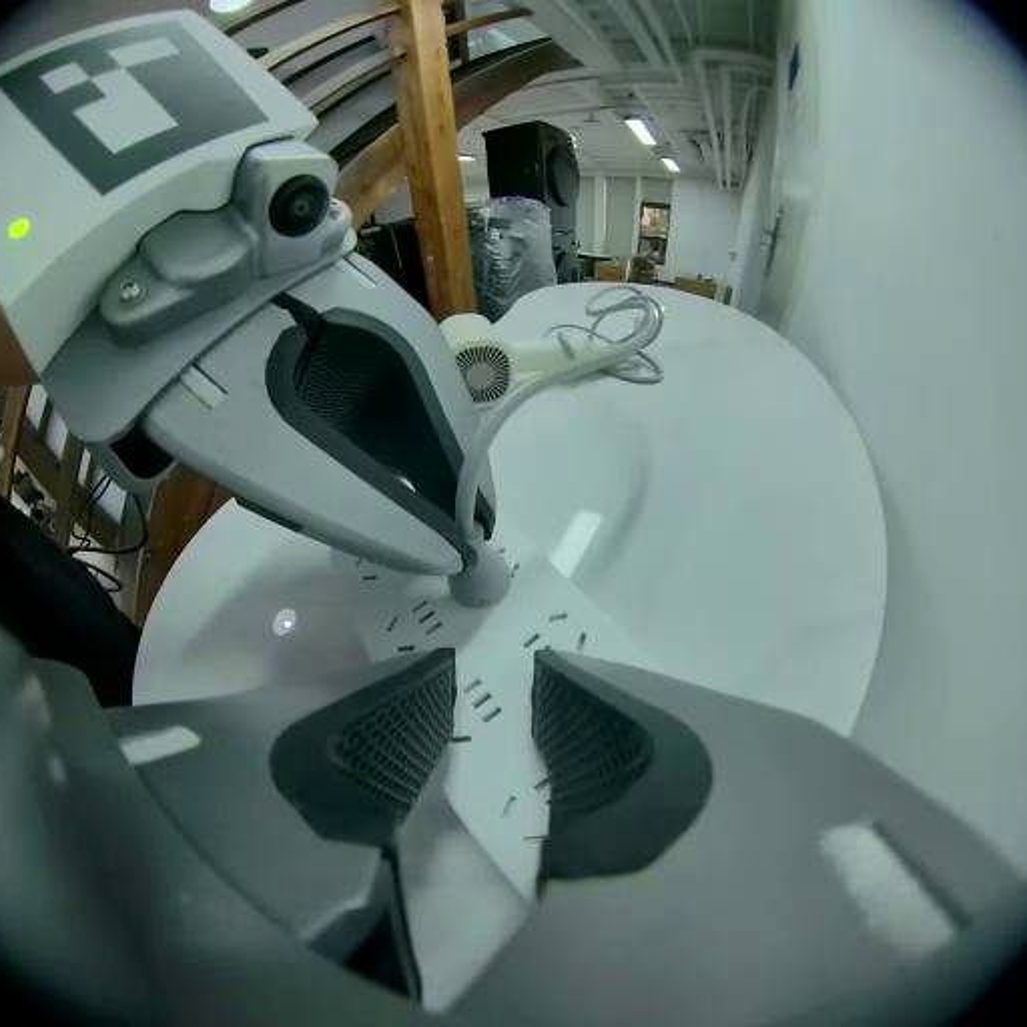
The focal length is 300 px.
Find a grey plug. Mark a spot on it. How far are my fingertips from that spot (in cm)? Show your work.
Where the fingertips would meet: at (480, 647), depth ≈ 10.7 cm
Grey plug: at (478, 580), depth ≈ 12.1 cm
Forward = object depth − fingertip depth = 12.1 − 10.7 = 1.4 cm
Right of the fingertips ≈ -0.1 cm
Down from the fingertips ≈ -2.2 cm
Total distance = √(forward² + right² + down²) = √(1.4² + (-0.1)² + (-2.2)²) = 2.6 cm
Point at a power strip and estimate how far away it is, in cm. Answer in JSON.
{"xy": [482, 781], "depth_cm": 8.4}
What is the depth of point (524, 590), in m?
0.131
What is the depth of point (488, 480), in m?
0.126
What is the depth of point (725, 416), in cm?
24.9
